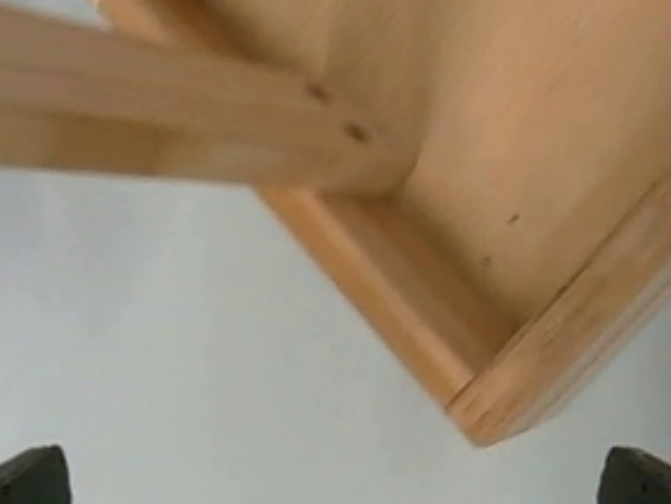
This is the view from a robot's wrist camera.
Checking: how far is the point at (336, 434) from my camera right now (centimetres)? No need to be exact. 36
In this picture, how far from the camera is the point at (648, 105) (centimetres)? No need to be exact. 29
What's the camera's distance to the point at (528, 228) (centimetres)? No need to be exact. 31
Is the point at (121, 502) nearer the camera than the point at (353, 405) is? no
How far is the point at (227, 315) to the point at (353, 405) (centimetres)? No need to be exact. 7
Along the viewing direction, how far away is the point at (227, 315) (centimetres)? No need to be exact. 39
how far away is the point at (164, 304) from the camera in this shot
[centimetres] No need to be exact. 41
